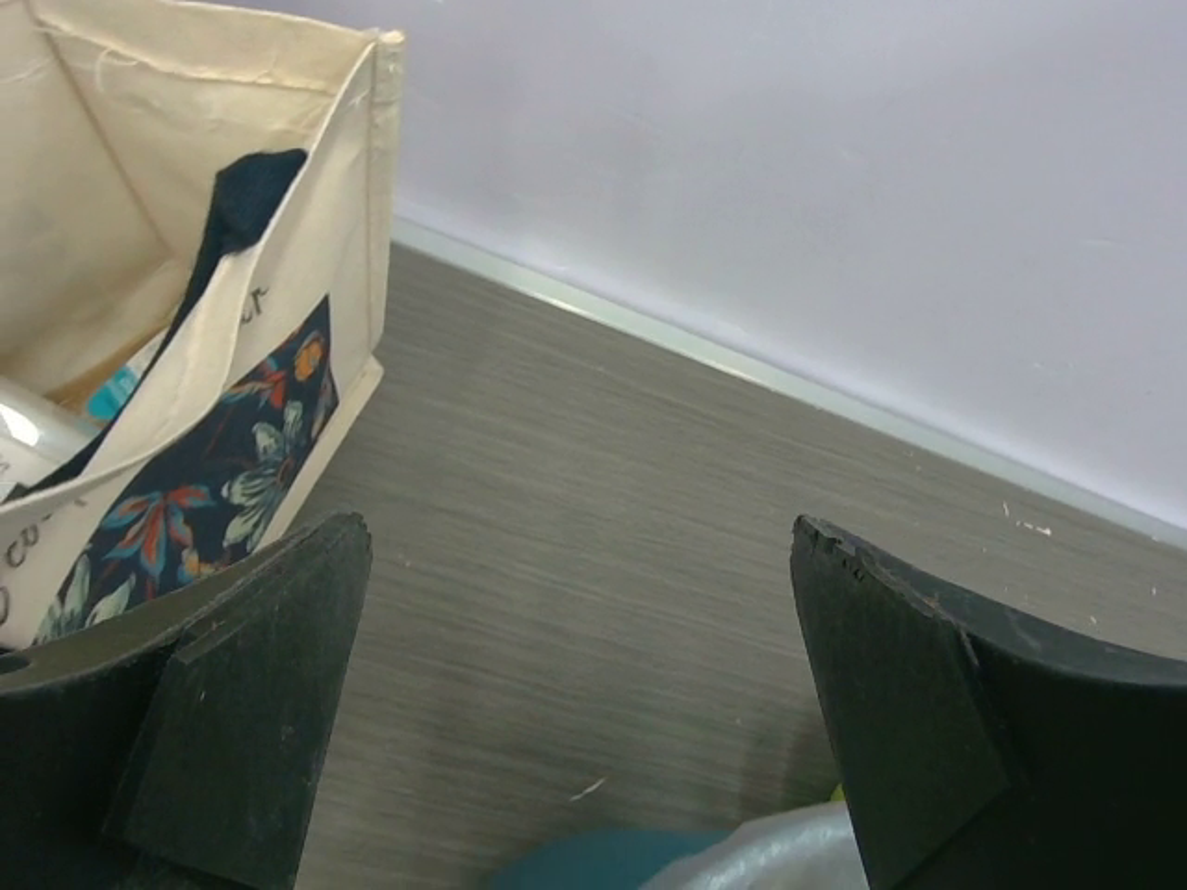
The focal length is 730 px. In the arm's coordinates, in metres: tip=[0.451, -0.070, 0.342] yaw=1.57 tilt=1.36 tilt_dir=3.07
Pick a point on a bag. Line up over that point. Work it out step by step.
Bag: pixel (134, 101)
Where the gripper would land: (404, 716)
Gap right in the image ~ -0.153 m
Gap up in the image ~ 0.206 m
Image right, in the arm's axes = (cos(yaw), sin(yaw)) = (cos(1.57), sin(1.57)) = (0.001, 1.000)
Image up, in the arm's axes = (-sin(yaw), cos(yaw)) = (-1.000, 0.001)
Move = gap right * image right + gap up * image up = -0.153 * (0.001, 1.000) + 0.206 * (-1.000, 0.001) = (-0.206, -0.153) m
Goal = tip + move = (0.451, -0.070) + (-0.206, -0.153) = (0.245, -0.223) m
Length of the move = sqrt((-0.206)**2 + (-0.153)**2) = 0.257 m
Already lined up (within 0.02 m)? 0.257 >= 0.02, so no
